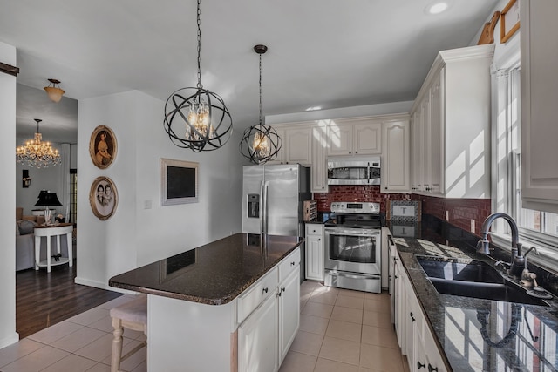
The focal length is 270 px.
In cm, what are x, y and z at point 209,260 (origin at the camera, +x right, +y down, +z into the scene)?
(-47, 50, 181)

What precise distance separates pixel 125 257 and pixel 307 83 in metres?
3.27

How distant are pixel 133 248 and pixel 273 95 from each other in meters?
2.78

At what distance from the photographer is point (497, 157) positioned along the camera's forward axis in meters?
1.85

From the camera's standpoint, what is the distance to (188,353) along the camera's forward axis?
141 centimetres

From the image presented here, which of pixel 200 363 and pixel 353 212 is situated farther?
pixel 353 212

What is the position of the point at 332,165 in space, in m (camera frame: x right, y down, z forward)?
(0.82, -0.32, 4.08)

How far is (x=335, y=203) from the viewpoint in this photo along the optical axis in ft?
14.3

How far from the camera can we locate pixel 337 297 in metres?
3.45

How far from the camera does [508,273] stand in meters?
1.47

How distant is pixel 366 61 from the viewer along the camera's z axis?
272cm

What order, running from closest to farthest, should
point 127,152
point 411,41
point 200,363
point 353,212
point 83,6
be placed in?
1. point 200,363
2. point 83,6
3. point 411,41
4. point 127,152
5. point 353,212

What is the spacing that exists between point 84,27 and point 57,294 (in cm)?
330

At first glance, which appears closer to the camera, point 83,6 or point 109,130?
point 83,6

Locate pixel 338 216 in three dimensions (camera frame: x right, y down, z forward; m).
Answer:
(0.96, 0.49, 4.28)

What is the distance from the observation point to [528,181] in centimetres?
95

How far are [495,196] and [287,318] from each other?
1.77 m

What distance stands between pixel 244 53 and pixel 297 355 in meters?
2.77

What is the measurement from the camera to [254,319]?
1.53m

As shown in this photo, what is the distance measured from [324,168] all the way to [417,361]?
9.96 ft

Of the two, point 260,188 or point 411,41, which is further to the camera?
point 260,188

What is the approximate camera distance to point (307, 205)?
4008 mm

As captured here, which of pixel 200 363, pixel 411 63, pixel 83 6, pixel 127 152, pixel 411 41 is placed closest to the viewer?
pixel 200 363
